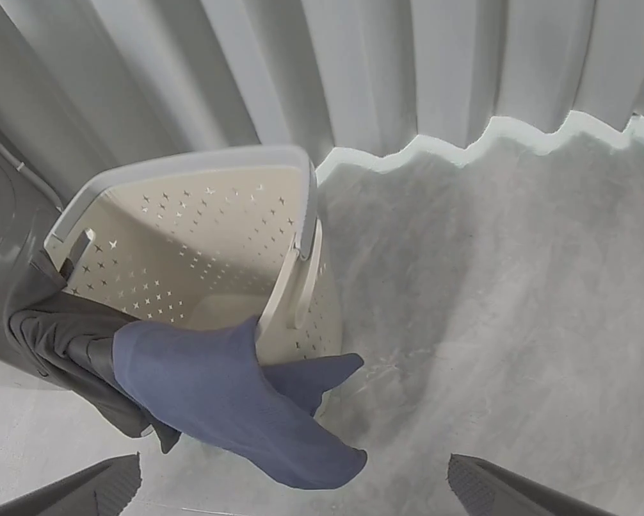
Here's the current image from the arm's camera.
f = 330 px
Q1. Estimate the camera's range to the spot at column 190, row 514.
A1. around 44.3 cm

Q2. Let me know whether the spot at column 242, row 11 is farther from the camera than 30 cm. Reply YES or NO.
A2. YES

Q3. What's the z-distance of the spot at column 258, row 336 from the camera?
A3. around 22.0 cm

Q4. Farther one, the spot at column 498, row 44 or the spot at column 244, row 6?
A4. the spot at column 498, row 44

